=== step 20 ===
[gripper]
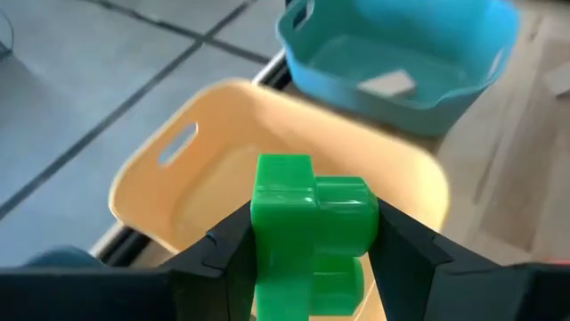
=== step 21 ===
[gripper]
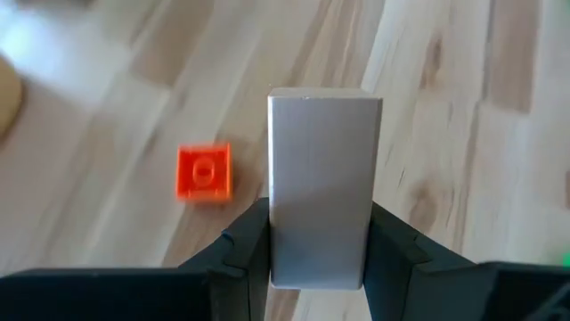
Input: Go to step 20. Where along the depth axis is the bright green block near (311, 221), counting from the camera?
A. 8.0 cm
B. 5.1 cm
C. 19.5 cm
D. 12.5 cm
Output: A
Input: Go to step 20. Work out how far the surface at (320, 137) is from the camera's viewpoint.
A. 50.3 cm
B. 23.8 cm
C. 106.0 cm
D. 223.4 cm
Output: B
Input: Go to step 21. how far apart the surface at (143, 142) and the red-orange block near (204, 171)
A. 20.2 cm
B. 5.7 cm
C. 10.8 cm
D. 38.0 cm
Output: B
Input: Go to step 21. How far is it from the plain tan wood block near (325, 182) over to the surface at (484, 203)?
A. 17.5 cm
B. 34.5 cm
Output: A
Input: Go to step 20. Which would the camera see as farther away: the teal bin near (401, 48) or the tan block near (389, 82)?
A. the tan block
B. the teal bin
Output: B
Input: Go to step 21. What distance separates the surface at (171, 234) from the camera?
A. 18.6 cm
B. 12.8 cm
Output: A
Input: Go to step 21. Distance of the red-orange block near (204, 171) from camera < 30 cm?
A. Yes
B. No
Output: A
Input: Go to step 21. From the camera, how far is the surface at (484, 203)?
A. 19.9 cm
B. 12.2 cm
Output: A
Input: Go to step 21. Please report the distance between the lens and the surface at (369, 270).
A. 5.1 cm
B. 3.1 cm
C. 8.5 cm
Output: C
